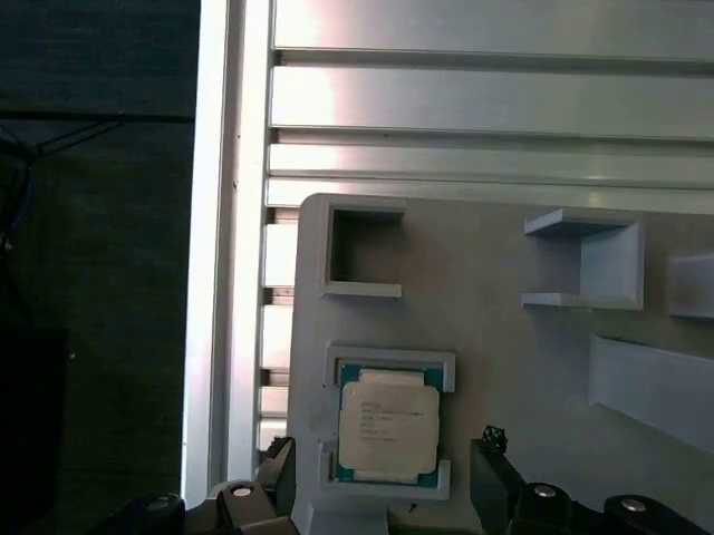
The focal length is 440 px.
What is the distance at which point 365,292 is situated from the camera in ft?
0.564

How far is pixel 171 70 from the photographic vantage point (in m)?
1.089

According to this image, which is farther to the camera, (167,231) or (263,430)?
(167,231)

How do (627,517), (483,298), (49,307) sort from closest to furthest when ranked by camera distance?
(627,517), (483,298), (49,307)

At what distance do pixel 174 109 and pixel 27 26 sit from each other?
44.2 centimetres

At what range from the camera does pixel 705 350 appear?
20.8 cm

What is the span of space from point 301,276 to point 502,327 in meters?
0.098

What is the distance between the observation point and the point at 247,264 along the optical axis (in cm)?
21.9

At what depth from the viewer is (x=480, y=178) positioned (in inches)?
8.60

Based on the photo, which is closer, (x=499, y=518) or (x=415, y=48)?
(x=499, y=518)

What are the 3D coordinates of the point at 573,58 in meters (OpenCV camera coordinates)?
(0.109, -0.108, 0.219)

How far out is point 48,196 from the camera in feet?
3.519

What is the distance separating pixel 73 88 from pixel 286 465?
129.7cm

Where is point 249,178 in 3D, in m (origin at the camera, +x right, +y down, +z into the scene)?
(-0.053, -0.047, 0.220)

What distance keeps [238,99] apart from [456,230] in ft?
0.419

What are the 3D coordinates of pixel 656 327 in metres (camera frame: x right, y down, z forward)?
(0.143, 0.026, 0.208)

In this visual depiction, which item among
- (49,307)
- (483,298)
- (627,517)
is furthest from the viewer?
(49,307)

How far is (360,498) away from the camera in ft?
0.676

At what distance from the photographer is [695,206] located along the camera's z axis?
216 mm

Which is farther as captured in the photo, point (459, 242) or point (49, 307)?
point (49, 307)

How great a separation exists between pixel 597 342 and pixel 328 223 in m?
0.138

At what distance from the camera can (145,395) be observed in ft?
3.423

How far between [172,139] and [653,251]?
1.092 meters
